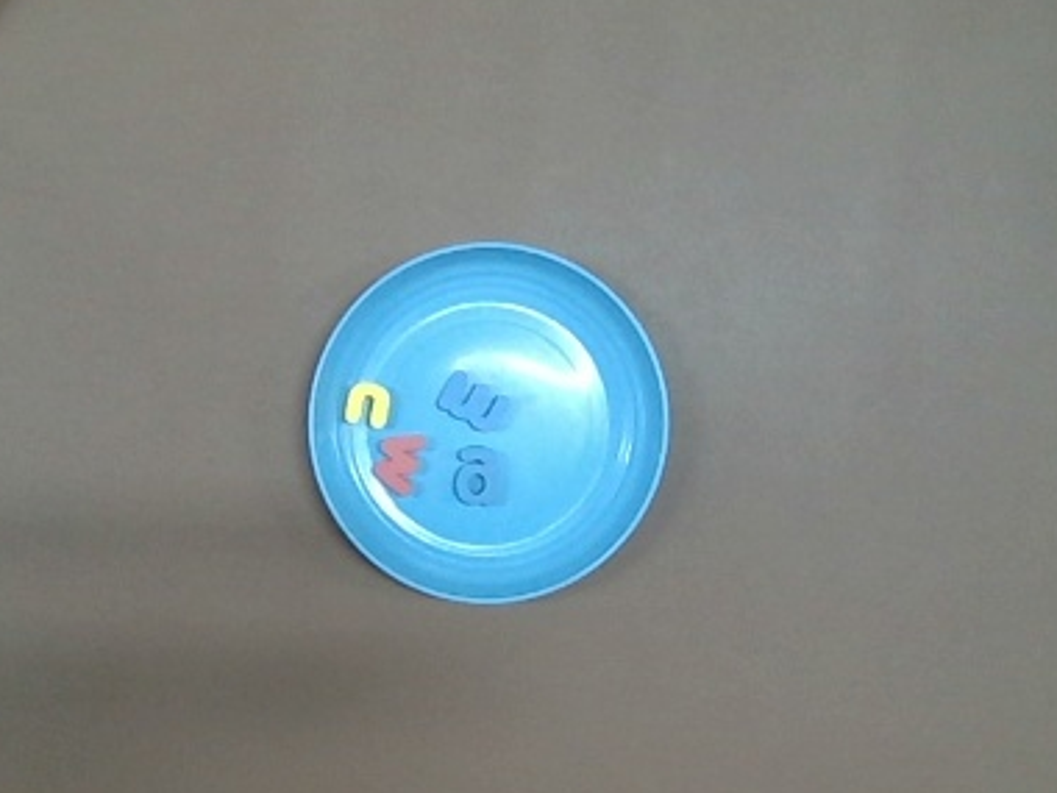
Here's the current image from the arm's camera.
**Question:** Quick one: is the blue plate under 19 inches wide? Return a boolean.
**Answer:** true

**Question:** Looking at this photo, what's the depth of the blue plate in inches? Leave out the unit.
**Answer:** 24.0

